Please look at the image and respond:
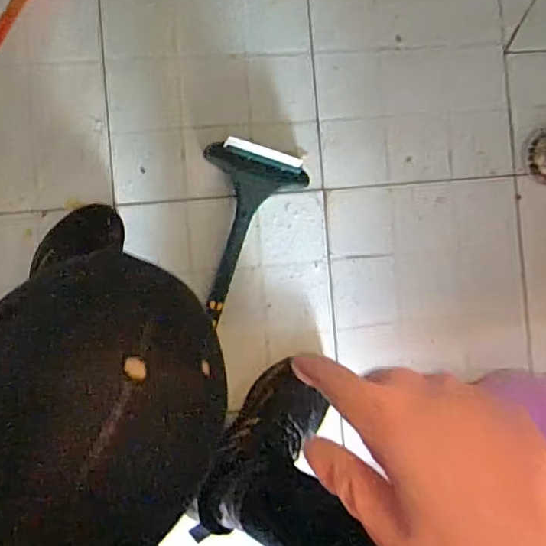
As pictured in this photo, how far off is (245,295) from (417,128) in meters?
0.361

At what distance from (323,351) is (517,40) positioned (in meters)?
0.601

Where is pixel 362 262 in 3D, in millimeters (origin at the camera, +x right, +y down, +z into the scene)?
(121, -26, 803)

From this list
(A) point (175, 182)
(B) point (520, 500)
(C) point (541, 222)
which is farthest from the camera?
(C) point (541, 222)

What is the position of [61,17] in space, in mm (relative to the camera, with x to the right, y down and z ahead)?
(-278, -340, 594)

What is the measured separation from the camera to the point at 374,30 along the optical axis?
0.762 metres

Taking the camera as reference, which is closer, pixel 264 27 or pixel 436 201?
pixel 264 27

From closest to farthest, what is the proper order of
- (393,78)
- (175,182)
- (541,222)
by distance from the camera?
(175,182), (393,78), (541,222)

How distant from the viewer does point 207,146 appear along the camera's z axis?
2.272 ft

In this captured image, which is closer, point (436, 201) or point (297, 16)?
point (297, 16)

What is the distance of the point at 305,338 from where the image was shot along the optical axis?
0.774m

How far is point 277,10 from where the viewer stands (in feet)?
2.326

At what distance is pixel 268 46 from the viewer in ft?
2.326

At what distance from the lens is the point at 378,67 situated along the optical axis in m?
0.771

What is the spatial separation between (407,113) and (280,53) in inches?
8.30

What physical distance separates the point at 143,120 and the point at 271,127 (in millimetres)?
185

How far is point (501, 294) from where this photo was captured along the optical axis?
0.886 m

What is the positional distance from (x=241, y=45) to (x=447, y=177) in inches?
14.57

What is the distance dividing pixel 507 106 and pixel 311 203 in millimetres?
358

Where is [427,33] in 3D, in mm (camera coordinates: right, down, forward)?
(225, -368, 785)

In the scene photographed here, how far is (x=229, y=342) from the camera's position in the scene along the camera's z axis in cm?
72.8

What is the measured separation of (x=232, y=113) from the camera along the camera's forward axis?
2.301 feet

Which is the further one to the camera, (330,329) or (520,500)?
(330,329)
